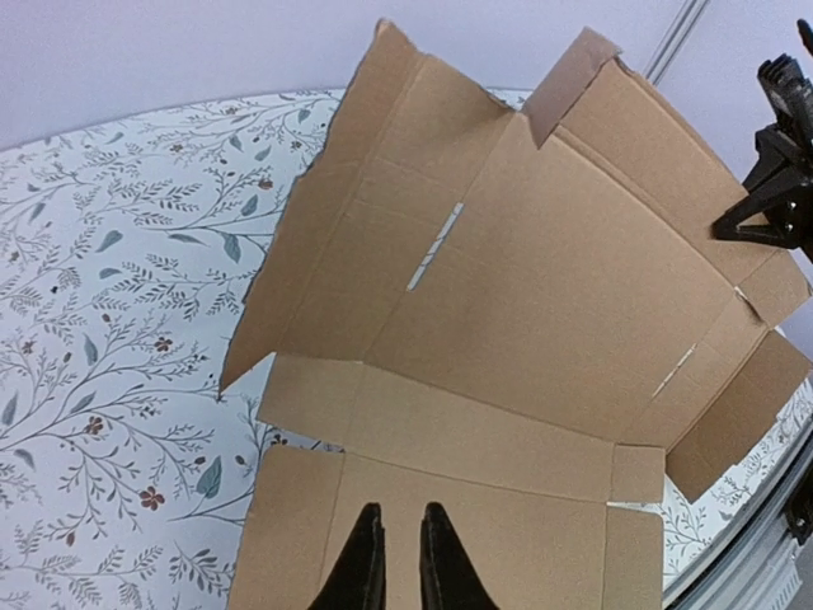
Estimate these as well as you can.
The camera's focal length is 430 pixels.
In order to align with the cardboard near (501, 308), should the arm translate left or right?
right

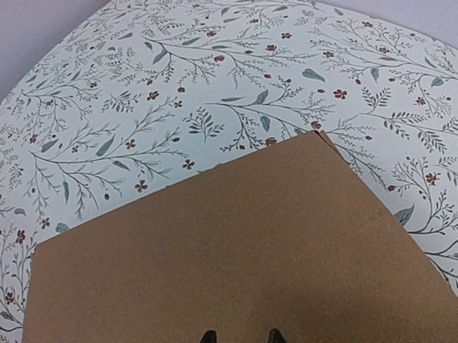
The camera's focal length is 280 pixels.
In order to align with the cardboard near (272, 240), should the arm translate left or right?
right

